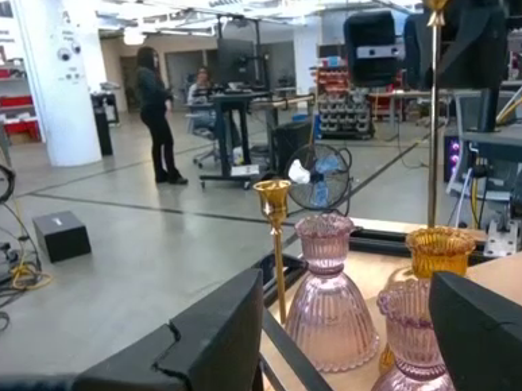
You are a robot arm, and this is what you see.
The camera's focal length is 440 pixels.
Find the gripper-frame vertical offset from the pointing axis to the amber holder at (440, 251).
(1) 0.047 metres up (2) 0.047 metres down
2
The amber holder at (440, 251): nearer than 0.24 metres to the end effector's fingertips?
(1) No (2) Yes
2
